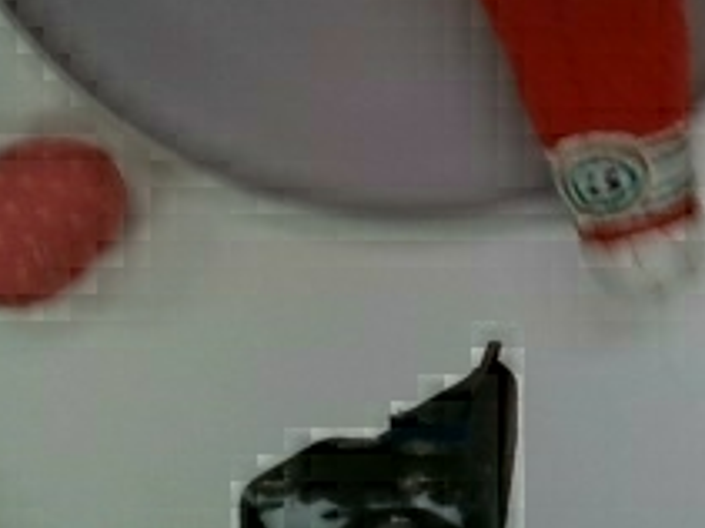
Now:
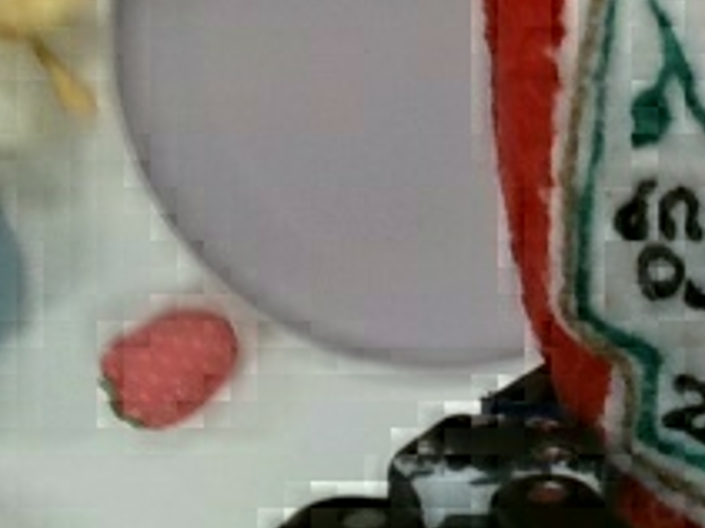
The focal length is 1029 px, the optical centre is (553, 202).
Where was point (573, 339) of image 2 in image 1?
moved
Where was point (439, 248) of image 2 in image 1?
out of view
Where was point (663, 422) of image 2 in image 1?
moved
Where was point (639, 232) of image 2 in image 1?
moved
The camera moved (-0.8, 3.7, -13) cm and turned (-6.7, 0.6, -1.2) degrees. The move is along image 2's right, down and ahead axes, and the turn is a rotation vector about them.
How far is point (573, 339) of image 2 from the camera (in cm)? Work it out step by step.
Match in image 1: it moved, so can't triangulate
Estimated depth ≈ 13.0 cm
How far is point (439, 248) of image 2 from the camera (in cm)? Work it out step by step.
Match in image 1: out of view, so can't triangulate
Estimated depth ≈ 41.3 cm
